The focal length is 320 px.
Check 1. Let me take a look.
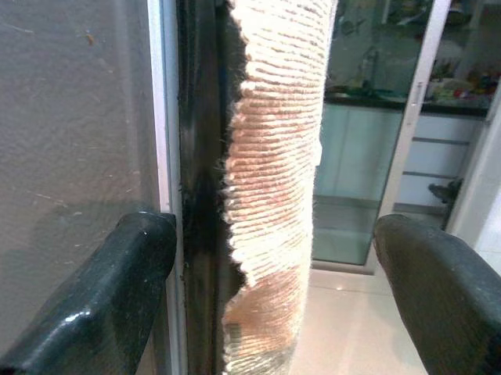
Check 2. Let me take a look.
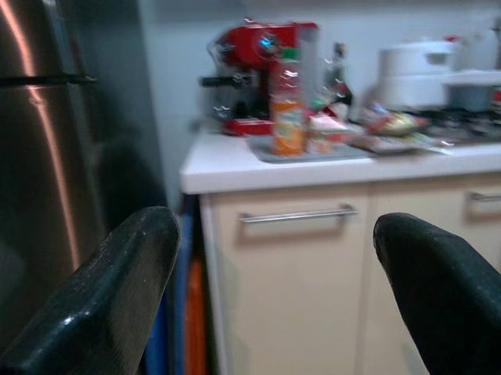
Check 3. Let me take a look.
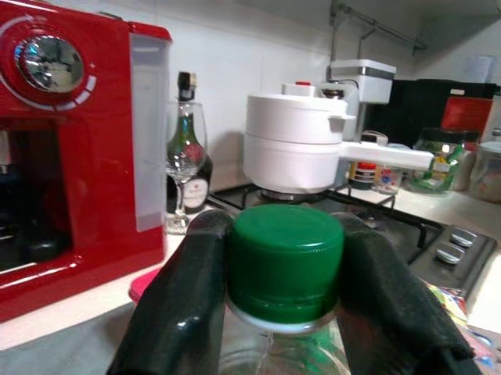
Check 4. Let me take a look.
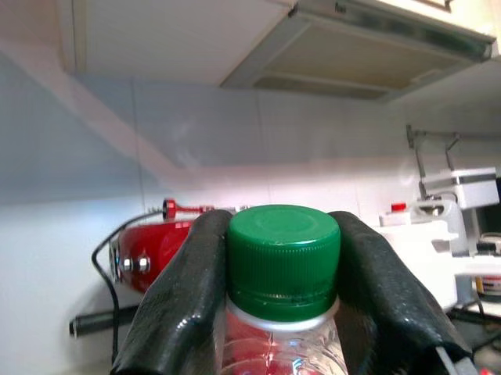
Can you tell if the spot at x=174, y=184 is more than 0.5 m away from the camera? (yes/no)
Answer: Yes.
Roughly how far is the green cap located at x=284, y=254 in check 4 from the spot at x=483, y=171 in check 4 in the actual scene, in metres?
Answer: 1.327 m.
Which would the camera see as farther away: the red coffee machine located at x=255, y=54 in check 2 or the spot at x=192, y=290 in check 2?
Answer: The red coffee machine located at x=255, y=54 in check 2.
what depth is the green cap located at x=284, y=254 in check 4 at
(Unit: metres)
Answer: 0.065 m.
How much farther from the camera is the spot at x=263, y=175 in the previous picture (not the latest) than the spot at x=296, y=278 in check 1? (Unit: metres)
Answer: 0.479 m.
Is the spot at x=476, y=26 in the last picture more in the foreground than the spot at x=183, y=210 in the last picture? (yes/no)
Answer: No.
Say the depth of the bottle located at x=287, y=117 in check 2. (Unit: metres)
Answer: 0.578 m.
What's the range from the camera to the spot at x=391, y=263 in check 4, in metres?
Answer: 0.065 m.
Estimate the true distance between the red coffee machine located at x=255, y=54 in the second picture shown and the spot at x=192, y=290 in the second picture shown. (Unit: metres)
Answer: 0.563 m.
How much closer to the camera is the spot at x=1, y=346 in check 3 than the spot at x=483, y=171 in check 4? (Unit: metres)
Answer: 0.857 m.
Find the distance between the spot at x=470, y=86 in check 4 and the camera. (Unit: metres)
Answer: 0.955 m.
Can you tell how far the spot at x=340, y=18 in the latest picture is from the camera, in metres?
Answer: 0.489 m.
